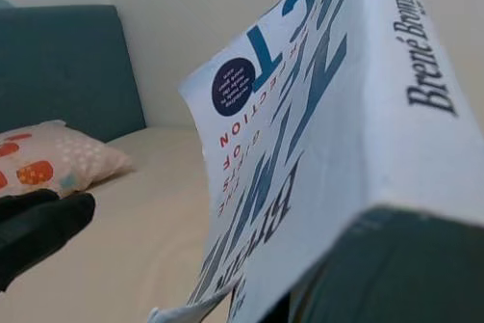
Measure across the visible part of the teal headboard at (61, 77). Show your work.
True span ≈ 33.3 cm
Opposite edges: (61, 7), (61, 119)
Span in the image = 119 − 7 = 112 px
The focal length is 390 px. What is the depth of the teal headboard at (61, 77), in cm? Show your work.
Distance from the camera = focal length × true span / span in the image = 390 × 33.3 / 112 = 116.0 cm
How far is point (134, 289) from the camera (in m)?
0.57
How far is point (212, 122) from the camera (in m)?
0.26
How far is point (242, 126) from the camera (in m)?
0.24
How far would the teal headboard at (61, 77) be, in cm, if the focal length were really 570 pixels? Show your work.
Distance from the camera = focal length × true span / span in the image = 570 × 33.3 / 112 = 169.5 cm
